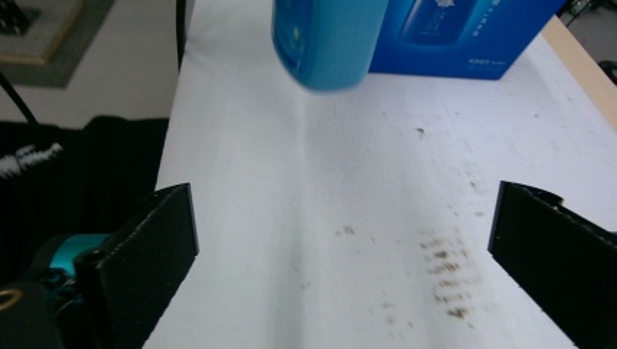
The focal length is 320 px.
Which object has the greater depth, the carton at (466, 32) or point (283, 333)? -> carton at (466, 32)
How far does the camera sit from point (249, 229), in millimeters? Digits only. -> 259
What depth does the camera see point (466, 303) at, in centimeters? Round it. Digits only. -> 24
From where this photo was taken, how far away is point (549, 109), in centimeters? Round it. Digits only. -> 38
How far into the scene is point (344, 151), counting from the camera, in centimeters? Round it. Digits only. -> 31
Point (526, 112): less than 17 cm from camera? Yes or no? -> no
